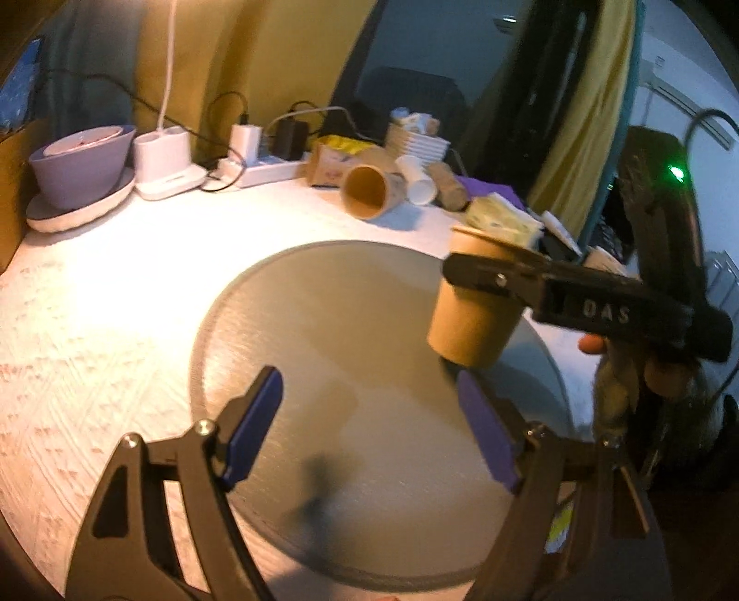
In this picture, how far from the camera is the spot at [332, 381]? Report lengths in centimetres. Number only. 16.9
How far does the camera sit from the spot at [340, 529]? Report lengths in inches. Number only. 4.0
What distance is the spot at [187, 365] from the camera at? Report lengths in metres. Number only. 0.144
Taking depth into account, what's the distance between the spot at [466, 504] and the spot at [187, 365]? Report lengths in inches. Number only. 7.3
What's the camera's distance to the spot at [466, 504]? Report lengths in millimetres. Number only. 123
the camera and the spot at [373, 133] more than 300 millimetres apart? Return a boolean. true
